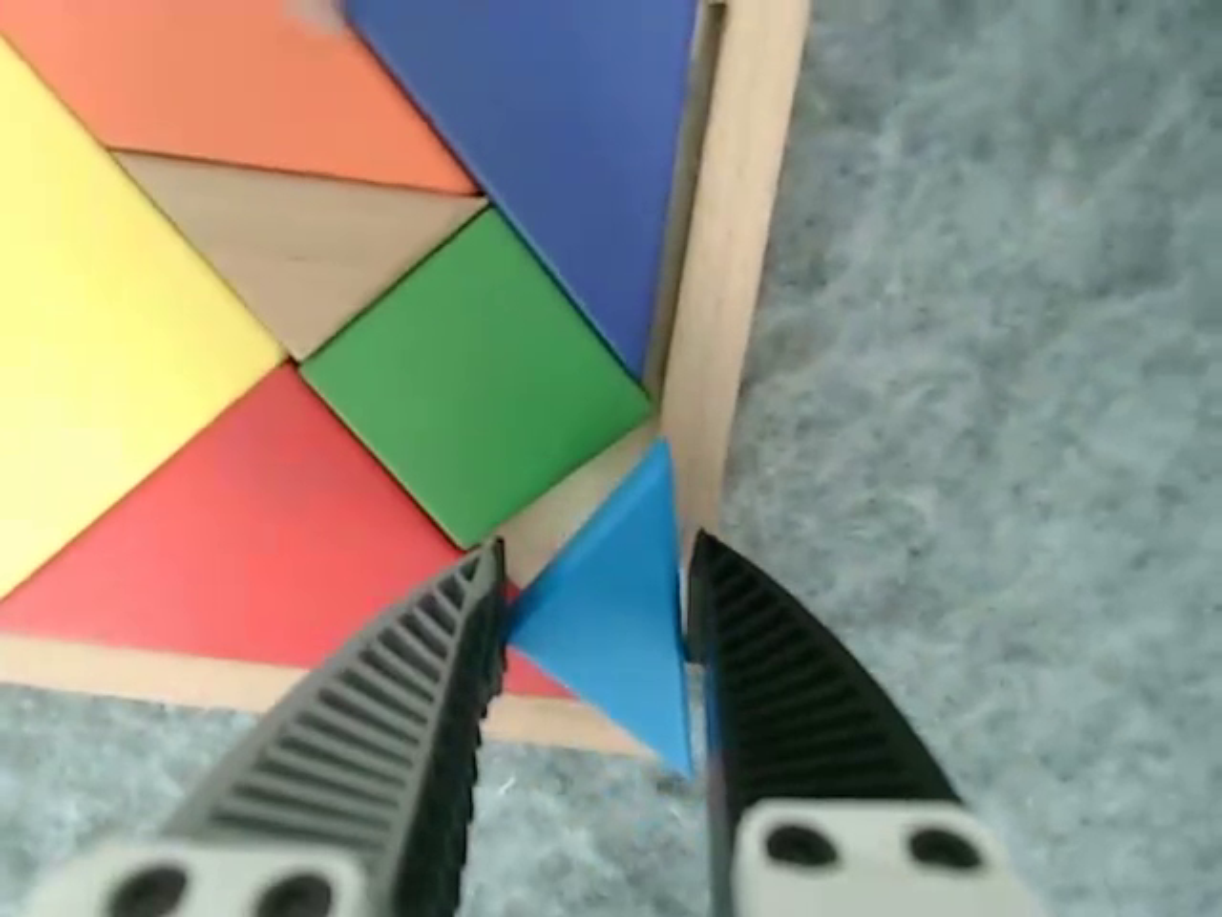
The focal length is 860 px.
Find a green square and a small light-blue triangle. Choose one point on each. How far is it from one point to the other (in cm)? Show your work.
Green square: at (478, 384), depth ≈ 12.0 cm
Small light-blue triangle: at (613, 591), depth ≈ 11.4 cm
Gap across the image ≈ 3.4 cm
Depth gap = 12.0 - 11.4 = 0.6 cm
Straight-line distance = sqrt(gap across the image^2 + depth gap^2) = sqrt(3.4^2 + 0.6^2) = 3.5 cm
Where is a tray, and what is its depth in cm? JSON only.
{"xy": [737, 249], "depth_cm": 11.3}
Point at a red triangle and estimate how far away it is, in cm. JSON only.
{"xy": [251, 516], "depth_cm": 12.9}
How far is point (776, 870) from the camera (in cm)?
7.1
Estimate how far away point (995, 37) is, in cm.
11.2
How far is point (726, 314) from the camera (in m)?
0.12
